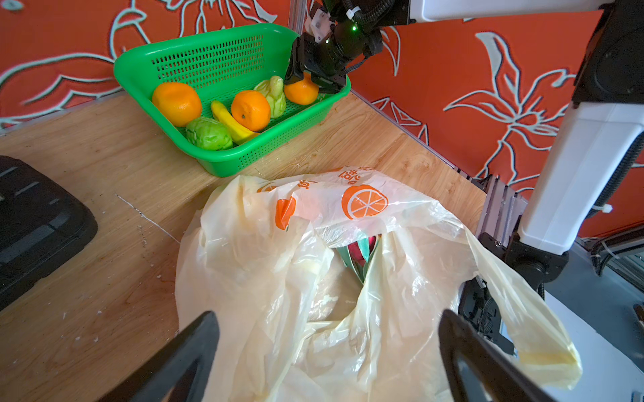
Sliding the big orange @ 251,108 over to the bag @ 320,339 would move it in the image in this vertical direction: down.
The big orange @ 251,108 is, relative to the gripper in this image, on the left.
